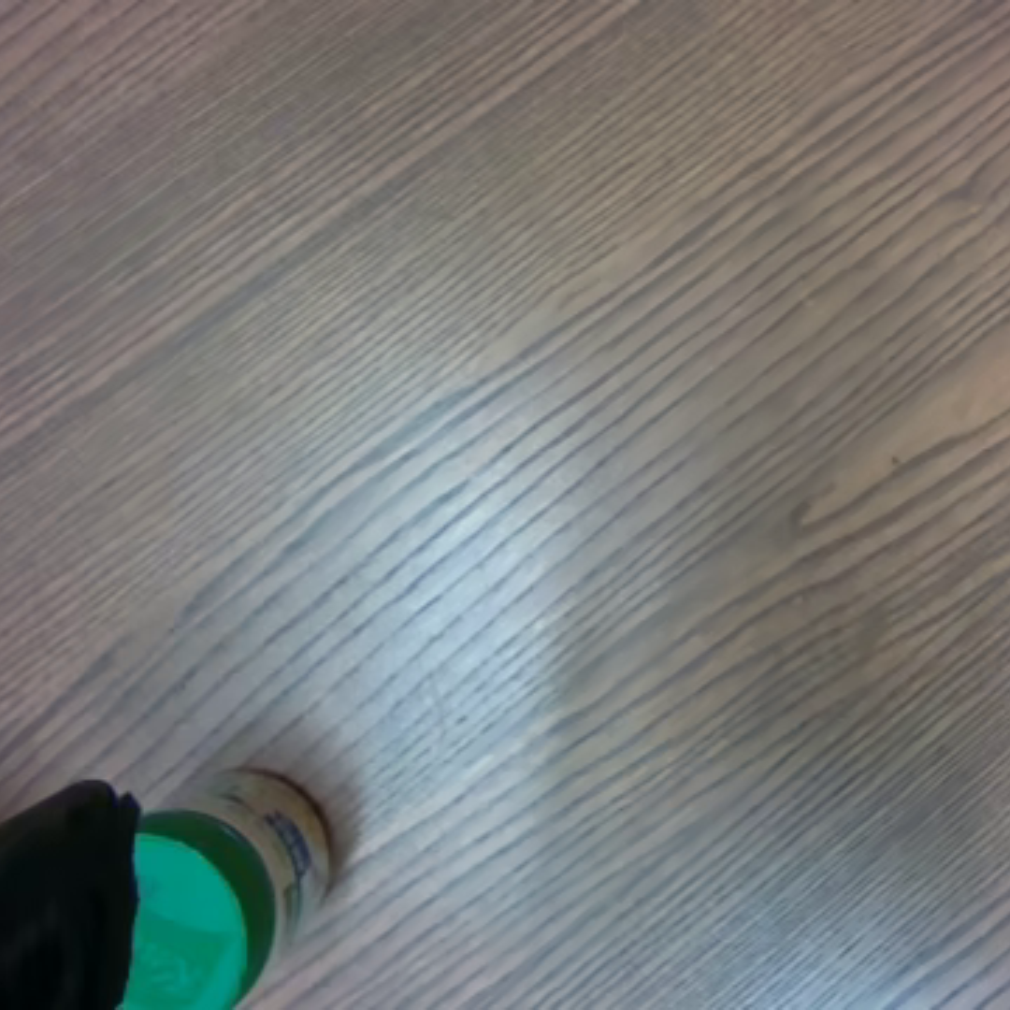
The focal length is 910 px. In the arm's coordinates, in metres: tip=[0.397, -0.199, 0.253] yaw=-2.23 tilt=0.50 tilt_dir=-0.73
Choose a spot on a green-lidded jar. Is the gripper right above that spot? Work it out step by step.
Green-lidded jar: pixel (234, 851)
Going straight down, the gripper lands at: (592, 639)
Gap right in the picture ≈ -0.109 m
Gap up in the picture ≈ -0.058 m
Picture right, in the arm's axes = (cos(yaw), sin(yaw)) = (cos(-2.23), sin(-2.23)) = (-0.612, -0.790)
Picture up, in the arm's axes = (-sin(yaw), cos(yaw)) = (0.790, -0.612)
Move = gap right × picture right + gap up × picture up = -0.109 × (-0.612, -0.790) + (-0.058) × (0.790, -0.612) = (0.021, 0.122) m
Target = tip + move = (0.397, -0.199) + (0.021, 0.122) = (0.418, -0.077) m
Distance to move = √(0.021² + 0.122²) = 0.124 m
Lined up (within 0.02 m)? 0.124 ≥ 0.02, so no
